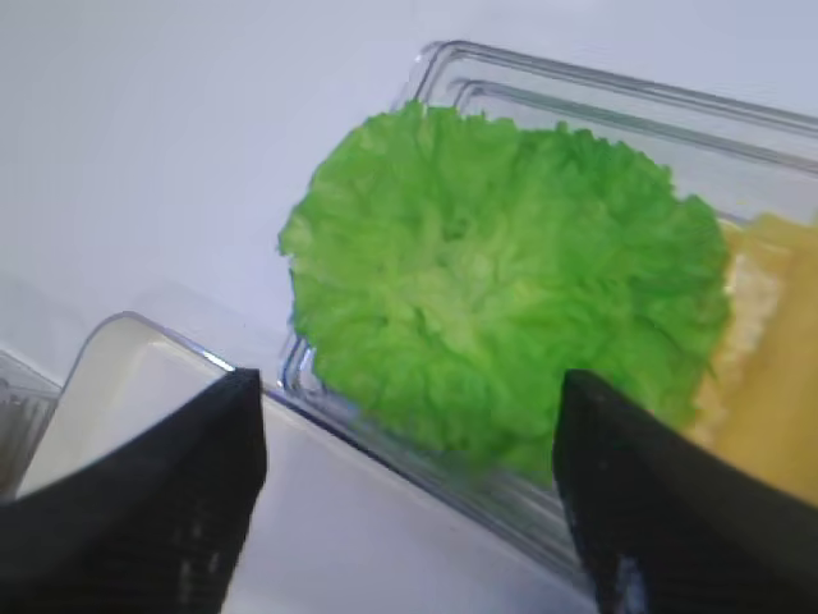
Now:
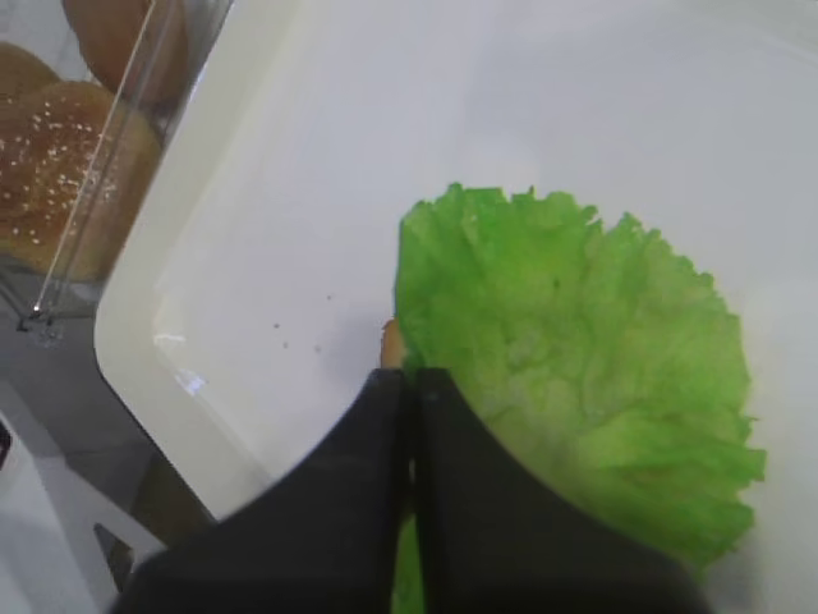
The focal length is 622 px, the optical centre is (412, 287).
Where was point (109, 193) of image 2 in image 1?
out of view
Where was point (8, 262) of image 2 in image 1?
out of view
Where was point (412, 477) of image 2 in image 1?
on the gripper
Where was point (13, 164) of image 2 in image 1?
out of view
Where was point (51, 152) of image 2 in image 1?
out of view
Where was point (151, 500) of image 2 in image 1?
out of view
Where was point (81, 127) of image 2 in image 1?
out of view
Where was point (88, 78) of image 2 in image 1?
out of view
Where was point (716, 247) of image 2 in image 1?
out of view
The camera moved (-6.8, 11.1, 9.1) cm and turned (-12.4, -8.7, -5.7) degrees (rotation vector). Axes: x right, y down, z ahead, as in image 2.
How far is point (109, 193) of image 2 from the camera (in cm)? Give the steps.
In image 1: out of view, so can't triangulate
Depth by eye ≈ 26.7 cm
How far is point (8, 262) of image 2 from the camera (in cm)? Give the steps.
In image 1: out of view, so can't triangulate
Depth by eye ≈ 29.0 cm
